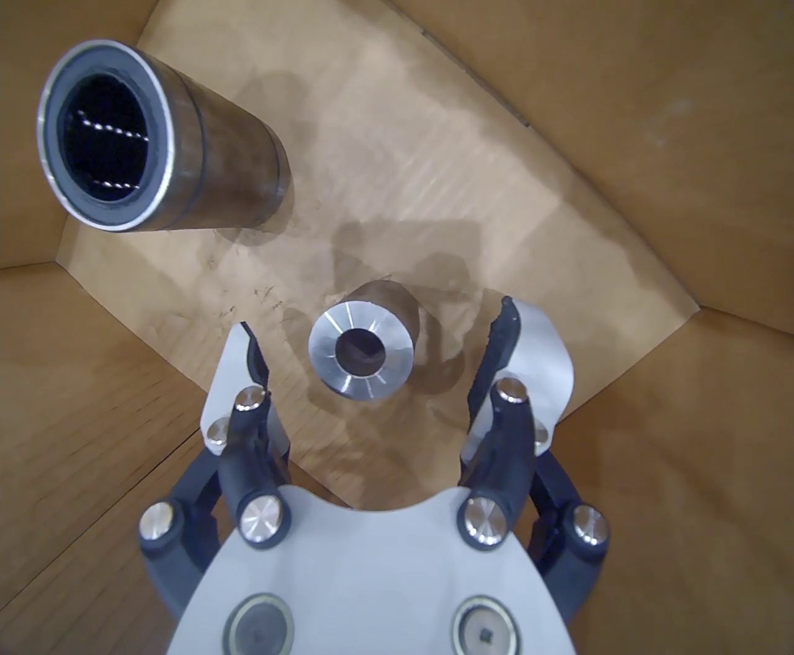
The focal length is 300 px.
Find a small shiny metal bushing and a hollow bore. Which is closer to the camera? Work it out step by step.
Small shiny metal bushing: pixel (360, 360), depth ~ 10.8 cm
Hollow bore: pixel (160, 155), depth ~ 7.3 cm
Comparison: 7.3 < 10.8
Closer: hollow bore
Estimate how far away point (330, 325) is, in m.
0.101
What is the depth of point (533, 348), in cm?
8.4
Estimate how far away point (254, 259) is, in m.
0.152
